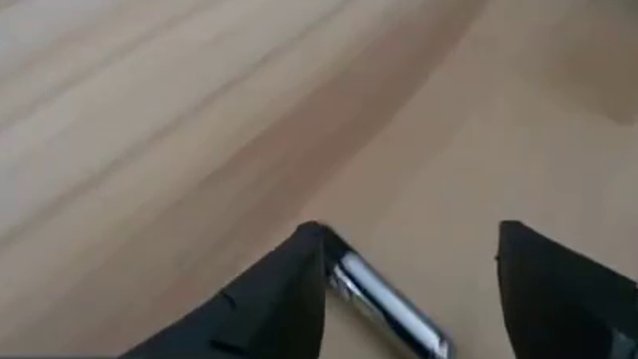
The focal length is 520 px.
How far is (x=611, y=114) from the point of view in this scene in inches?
6.57

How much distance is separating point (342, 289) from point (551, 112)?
0.317 feet

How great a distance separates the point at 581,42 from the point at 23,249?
0.198 m

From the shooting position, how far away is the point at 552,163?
0.153 m

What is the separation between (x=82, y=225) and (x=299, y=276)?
3.24 inches

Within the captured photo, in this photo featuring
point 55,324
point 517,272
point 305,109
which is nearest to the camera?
point 517,272

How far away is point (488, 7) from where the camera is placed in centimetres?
20.6

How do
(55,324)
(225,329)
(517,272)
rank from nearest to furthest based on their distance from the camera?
1. (225,329)
2. (517,272)
3. (55,324)

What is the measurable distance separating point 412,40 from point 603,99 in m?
0.071

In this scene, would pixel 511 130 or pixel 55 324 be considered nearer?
pixel 55 324

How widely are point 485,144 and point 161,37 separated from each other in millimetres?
120

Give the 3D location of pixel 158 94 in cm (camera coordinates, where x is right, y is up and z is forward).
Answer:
(-5.2, 2.8, 17.0)

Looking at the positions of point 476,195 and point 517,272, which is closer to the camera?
point 517,272

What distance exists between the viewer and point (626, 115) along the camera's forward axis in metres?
0.166

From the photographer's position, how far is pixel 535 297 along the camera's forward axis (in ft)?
0.272

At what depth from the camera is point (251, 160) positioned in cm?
15.3

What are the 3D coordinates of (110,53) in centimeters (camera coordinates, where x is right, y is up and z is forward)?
(-7.3, 4.4, 18.4)

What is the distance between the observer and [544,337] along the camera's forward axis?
0.080 m

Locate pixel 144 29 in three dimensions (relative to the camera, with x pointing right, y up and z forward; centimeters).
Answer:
(-6.4, 5.6, 19.3)

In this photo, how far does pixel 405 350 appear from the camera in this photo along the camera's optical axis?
0.116 m

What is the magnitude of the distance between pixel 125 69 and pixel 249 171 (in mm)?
64

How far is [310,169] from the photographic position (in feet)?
0.497

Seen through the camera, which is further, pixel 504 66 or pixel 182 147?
pixel 504 66
